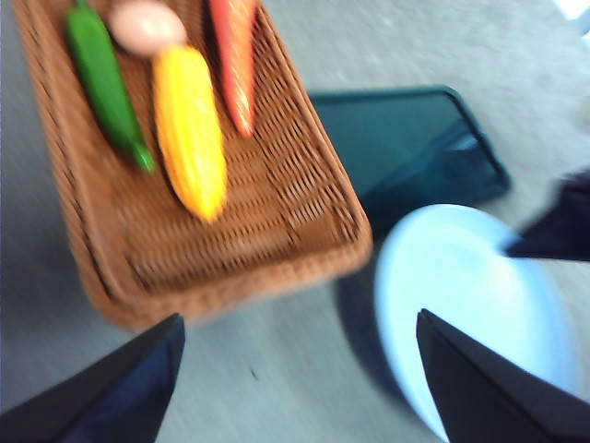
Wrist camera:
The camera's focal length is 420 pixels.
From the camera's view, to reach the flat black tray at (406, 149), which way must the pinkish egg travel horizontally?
right

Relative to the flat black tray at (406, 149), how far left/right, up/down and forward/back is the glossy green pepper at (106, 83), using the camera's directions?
left 262mm / up 20mm / back 162mm

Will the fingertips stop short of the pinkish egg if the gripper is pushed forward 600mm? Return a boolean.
false

